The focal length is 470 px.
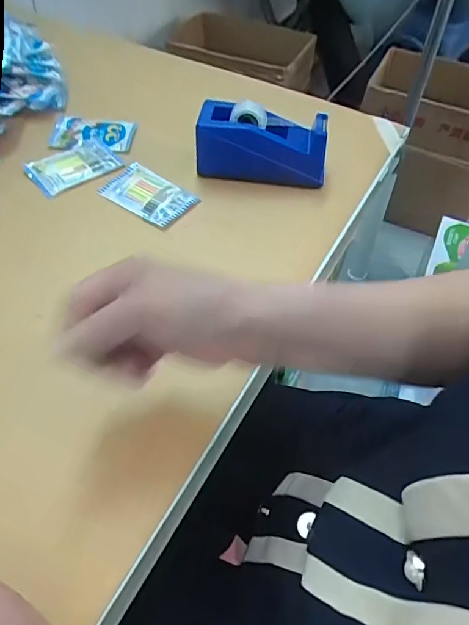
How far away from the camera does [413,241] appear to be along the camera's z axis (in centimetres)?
146.9

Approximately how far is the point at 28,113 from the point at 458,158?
1.074 meters

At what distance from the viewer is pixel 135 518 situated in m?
0.348

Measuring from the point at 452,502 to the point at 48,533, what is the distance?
0.270 m

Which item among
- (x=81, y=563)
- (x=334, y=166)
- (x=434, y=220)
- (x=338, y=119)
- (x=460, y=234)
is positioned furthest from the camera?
(x=434, y=220)

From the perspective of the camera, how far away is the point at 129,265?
11.80 inches

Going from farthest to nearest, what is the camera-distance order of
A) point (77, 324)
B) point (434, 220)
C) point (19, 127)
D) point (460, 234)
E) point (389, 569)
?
point (434, 220) > point (460, 234) > point (19, 127) > point (77, 324) > point (389, 569)

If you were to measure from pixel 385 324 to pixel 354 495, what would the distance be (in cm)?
11.8

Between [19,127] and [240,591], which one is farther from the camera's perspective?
[19,127]

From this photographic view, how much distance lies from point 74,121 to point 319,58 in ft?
4.146

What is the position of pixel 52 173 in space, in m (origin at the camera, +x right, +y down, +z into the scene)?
(-0.213, -0.163, 0.553)

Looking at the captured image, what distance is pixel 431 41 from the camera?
97.4 centimetres

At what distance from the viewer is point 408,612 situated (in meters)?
0.231

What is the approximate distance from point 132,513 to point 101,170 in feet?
1.299

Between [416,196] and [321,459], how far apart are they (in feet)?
3.590

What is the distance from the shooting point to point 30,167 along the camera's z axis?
0.559 metres

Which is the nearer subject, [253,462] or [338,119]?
[253,462]

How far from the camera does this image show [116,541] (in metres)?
0.342

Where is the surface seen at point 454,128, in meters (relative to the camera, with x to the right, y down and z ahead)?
(0.553, -0.464, 1.190)

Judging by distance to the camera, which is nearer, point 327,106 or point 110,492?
point 110,492

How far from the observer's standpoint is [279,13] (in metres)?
1.596

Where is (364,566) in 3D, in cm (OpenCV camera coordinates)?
(7.6, 14.9, 27.7)

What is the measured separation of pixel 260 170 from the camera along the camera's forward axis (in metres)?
0.553
